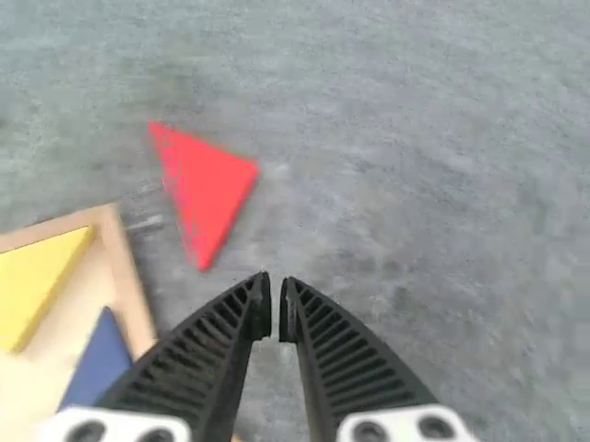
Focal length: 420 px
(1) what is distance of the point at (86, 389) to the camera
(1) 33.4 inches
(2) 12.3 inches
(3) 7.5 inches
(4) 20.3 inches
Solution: 3
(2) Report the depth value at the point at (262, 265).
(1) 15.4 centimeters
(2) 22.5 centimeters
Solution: 2
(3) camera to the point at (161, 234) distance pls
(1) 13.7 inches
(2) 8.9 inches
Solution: 2
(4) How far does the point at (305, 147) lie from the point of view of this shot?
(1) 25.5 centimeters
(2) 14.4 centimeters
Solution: 1
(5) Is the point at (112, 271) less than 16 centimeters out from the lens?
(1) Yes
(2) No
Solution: 2
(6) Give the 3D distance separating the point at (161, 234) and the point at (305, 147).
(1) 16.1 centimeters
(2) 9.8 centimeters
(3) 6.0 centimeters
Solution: 2
